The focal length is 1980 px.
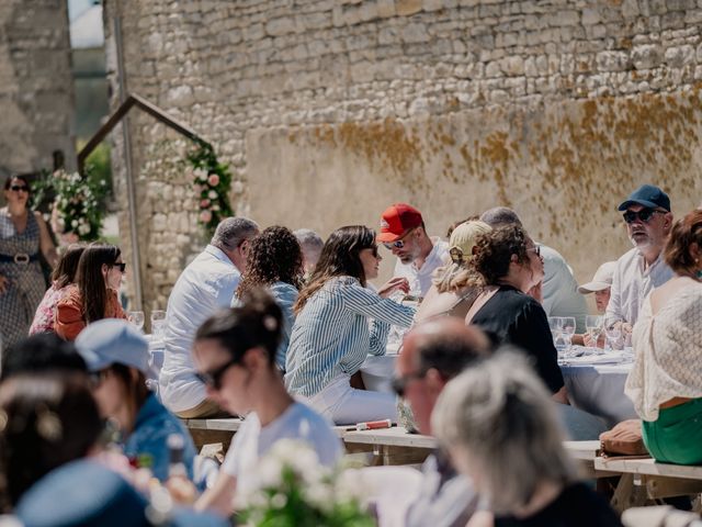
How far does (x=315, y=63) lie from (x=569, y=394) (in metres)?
11.5

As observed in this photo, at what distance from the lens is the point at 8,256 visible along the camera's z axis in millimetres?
16977

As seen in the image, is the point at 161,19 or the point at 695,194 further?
the point at 161,19

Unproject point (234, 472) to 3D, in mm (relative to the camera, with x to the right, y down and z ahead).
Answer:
(-335, 599, 5686)

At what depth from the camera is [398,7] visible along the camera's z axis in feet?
62.2

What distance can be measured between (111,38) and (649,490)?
54.2ft

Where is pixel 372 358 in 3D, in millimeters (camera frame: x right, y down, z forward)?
(110, 489, 10225)

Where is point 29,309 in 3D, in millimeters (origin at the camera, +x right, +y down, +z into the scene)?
(-2745, 388, 16911)

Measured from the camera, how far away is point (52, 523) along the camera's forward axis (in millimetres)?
3267

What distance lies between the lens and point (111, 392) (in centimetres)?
597

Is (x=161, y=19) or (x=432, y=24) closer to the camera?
(x=432, y=24)

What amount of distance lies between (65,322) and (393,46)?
8.97 meters

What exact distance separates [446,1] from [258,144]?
11.9 feet

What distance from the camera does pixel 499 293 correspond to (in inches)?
333

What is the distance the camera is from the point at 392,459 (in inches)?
372

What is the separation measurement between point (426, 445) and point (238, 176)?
12.8 metres

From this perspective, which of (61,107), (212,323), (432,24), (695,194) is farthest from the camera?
(61,107)

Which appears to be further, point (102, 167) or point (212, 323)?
point (102, 167)

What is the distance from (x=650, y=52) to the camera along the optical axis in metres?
16.1

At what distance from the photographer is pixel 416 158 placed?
61.7 ft

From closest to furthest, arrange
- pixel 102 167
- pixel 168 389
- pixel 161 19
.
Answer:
pixel 168 389
pixel 161 19
pixel 102 167

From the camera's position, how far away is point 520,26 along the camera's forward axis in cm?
1745

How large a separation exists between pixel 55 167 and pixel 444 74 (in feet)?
32.0
